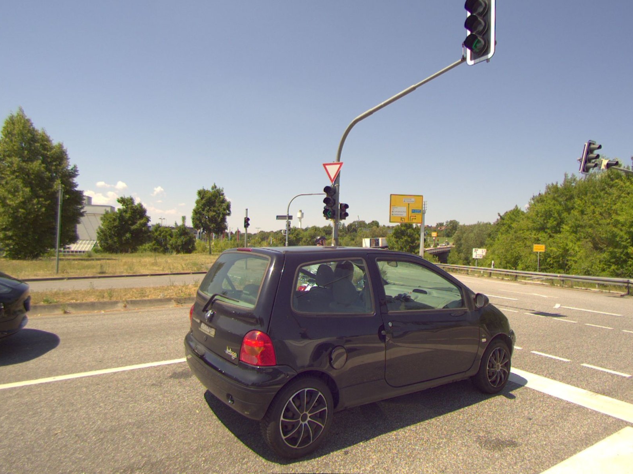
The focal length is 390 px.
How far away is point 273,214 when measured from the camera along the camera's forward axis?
33.6 m

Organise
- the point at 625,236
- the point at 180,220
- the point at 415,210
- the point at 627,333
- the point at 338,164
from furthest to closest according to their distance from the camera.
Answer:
the point at 180,220 → the point at 415,210 → the point at 625,236 → the point at 338,164 → the point at 627,333

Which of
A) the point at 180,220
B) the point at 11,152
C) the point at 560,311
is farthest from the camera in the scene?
the point at 180,220

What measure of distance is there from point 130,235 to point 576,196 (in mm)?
45972

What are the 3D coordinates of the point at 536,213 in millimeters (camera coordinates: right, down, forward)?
(23660, -2437, 42099)

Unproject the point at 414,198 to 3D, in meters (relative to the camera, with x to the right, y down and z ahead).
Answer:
(12.39, -4.71, 49.77)

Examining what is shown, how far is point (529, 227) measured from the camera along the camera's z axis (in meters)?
41.5

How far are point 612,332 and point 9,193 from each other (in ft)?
88.0

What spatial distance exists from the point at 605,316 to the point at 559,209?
38.0m

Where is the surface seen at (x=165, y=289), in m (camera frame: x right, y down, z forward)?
(-3.53, 1.18, 9.11)

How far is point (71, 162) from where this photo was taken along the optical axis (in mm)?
23992

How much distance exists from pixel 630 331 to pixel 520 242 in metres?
38.1

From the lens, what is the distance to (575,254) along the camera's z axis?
33.9 metres

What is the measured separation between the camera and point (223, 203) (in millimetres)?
45084

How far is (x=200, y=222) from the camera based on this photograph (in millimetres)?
44026

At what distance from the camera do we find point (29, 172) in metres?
21.5

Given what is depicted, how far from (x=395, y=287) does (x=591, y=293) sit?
1642cm

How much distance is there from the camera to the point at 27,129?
22.1 m

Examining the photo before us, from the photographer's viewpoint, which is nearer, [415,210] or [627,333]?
[627,333]

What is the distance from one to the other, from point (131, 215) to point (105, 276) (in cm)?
3015

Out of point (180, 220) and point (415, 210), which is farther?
point (180, 220)

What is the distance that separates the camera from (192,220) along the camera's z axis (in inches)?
1719

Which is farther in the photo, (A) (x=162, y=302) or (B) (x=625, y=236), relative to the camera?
(B) (x=625, y=236)
